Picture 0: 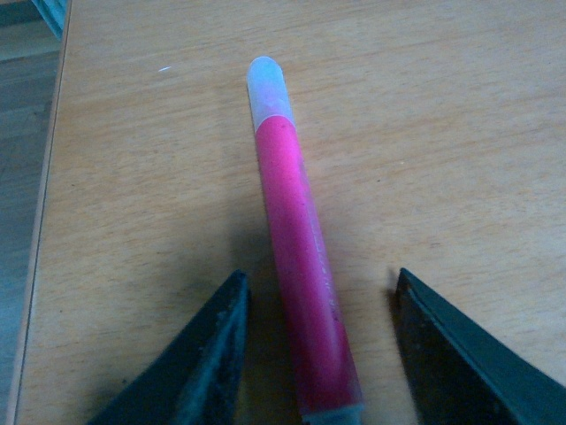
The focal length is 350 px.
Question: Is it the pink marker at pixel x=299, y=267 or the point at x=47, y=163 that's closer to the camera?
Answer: The pink marker at pixel x=299, y=267.

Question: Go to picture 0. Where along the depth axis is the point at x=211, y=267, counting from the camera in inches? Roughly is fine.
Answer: ~5 inches.

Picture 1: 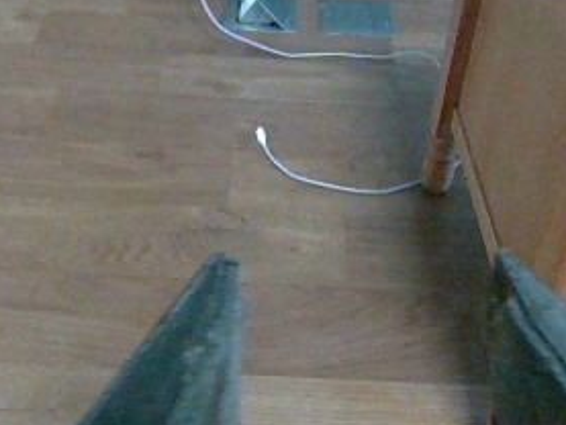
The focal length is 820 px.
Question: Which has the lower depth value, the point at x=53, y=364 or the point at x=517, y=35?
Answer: The point at x=517, y=35.

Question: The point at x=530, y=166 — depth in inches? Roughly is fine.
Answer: ~24 inches.

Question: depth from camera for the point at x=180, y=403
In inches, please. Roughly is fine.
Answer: ~3 inches.

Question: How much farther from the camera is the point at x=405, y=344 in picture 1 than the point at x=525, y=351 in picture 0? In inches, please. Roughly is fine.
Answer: 28 inches.

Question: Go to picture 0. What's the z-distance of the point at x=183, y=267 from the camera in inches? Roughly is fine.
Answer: ~5 inches.

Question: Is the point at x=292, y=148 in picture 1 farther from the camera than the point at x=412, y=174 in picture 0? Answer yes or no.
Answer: Yes.

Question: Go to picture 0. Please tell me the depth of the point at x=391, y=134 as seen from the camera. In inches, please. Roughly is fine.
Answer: ~5 inches.

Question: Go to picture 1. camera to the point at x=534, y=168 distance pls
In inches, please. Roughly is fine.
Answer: ~24 inches.

